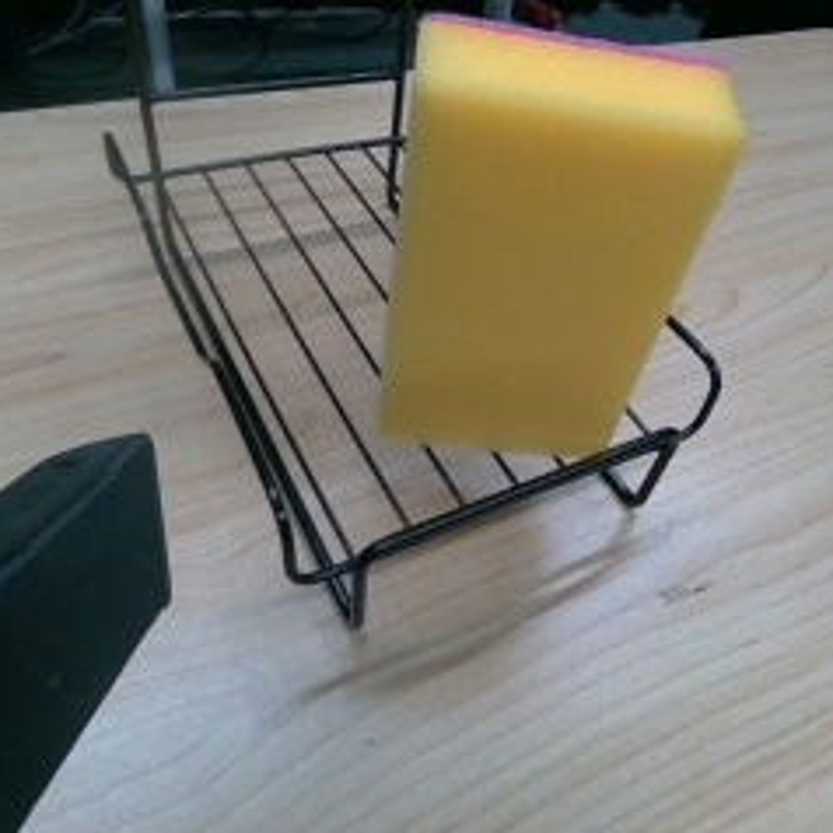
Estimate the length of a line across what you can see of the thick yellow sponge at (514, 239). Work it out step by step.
Physical span ≈ 6.7 cm
Edge pixels: (399, 223), (687, 264)
Span in pixels = sqrt((687 - 399)^2 + (264 - 223)^2) = 291 px
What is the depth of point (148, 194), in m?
0.345
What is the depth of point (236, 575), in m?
0.229
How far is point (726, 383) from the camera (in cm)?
31.5
